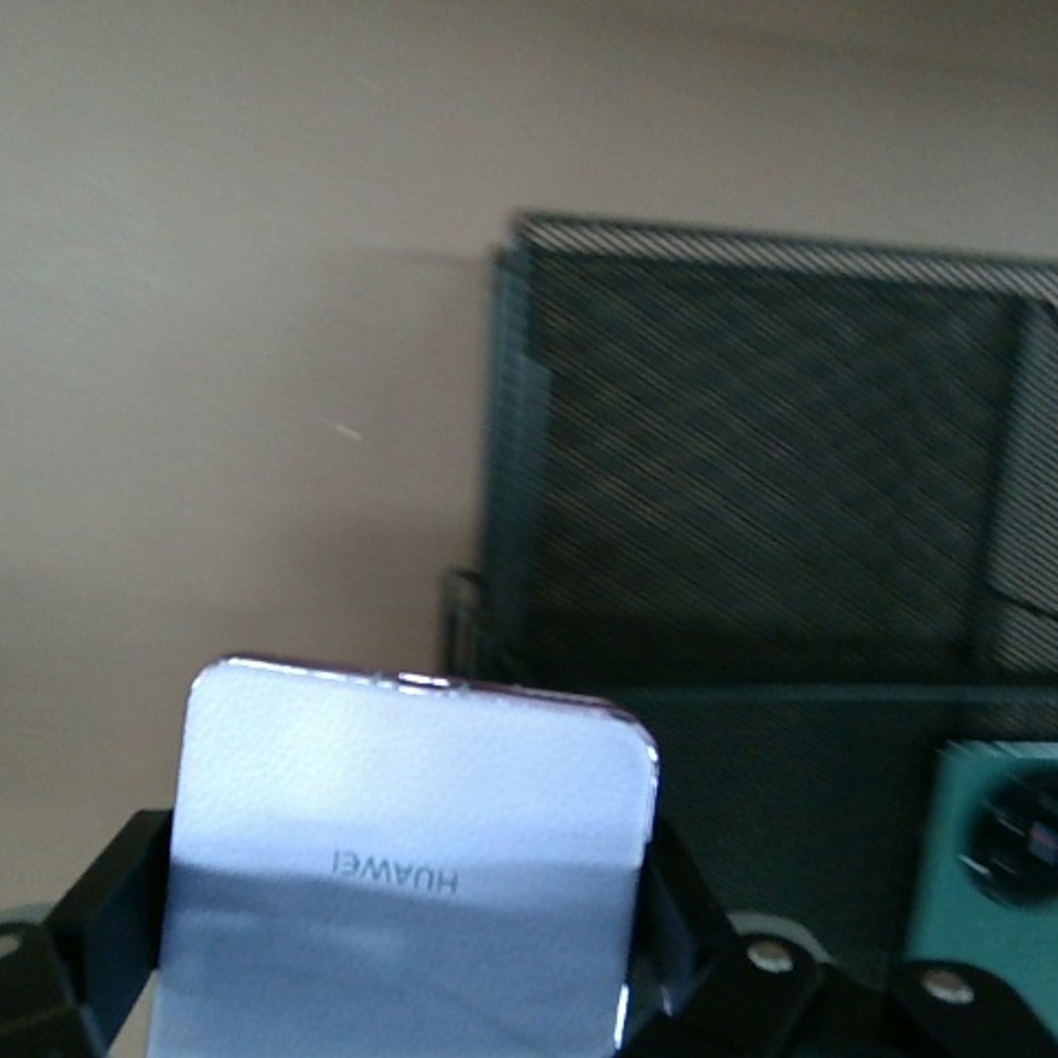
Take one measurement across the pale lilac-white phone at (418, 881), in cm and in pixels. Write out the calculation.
Real size ≈ 7.1 cm
Opposite edges: (172, 853), (634, 906)
Apparent size = sqrt((634 - 172)^2 + (906 - 853)^2) = 465 px
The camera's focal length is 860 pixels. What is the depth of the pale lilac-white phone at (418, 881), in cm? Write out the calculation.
Distance = focal length * real size / apparent size = 860 * 7.1 / 465 = 13.1 cm
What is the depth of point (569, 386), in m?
0.360
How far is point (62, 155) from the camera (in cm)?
32.8
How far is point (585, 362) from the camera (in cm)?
36.0
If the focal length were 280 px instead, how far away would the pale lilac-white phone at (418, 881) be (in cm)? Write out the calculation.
Distance = focal length * real size / apparent size = 280 * 7.1 / 465 = 4.3 cm
